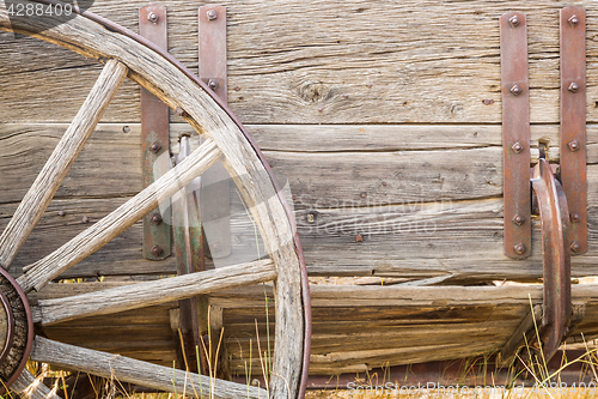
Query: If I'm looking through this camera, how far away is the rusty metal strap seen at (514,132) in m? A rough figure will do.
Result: 1.14
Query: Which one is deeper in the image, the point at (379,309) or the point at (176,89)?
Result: point at (379,309)
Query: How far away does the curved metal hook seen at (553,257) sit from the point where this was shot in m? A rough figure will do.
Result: 1.09
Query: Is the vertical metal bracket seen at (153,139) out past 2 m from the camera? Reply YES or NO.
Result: NO
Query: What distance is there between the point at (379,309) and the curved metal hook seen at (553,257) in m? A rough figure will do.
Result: 0.36
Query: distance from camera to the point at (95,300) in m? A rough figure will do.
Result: 0.98
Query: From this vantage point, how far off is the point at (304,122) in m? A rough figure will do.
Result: 1.15
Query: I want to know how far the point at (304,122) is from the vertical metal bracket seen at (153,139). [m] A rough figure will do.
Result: 0.31
